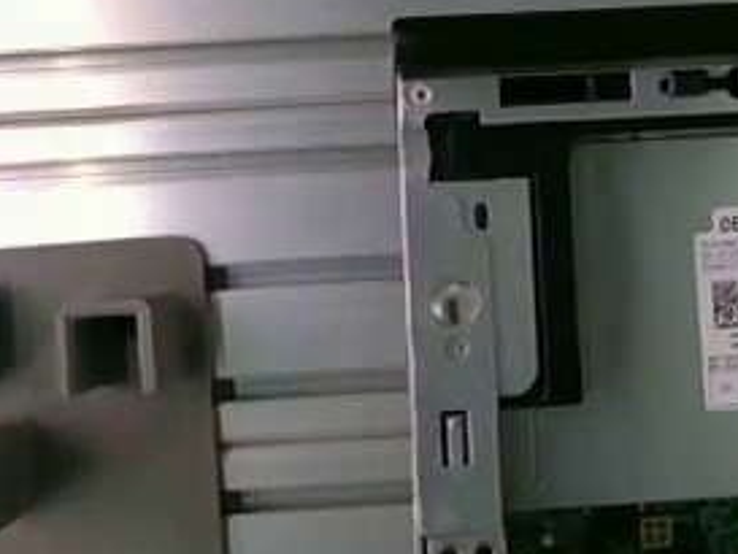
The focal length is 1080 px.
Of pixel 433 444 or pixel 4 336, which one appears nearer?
pixel 433 444

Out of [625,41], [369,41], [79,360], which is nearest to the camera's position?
[625,41]

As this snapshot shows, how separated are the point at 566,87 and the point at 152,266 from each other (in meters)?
0.204

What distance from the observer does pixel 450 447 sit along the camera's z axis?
21.1 centimetres

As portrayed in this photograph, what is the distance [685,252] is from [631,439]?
4.0 cm

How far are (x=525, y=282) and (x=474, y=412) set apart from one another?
27 mm

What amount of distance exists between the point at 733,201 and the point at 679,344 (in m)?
0.032

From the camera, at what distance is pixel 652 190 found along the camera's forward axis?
221mm

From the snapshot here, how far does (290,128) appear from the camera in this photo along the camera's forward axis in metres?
0.379

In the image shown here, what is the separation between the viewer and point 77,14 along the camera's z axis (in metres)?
0.380

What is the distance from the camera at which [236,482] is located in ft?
1.262

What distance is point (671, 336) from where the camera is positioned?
0.729 ft

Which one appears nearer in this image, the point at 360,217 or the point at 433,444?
the point at 433,444

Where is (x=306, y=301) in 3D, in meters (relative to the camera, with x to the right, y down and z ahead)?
(-0.021, 0.008, 0.382)

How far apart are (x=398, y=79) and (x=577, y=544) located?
210 millimetres

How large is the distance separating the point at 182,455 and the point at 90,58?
143 mm

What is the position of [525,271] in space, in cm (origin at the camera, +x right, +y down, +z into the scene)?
(3.1, -0.1, 21.1)

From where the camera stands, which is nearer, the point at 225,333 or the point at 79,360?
the point at 79,360

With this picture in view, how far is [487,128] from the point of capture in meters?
0.212

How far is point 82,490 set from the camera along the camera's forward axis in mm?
380

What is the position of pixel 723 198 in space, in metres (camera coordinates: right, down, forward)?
(0.074, -0.016, 0.221)

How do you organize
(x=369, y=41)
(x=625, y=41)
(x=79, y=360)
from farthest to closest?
1. (x=369, y=41)
2. (x=79, y=360)
3. (x=625, y=41)

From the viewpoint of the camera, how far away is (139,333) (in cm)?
33.9
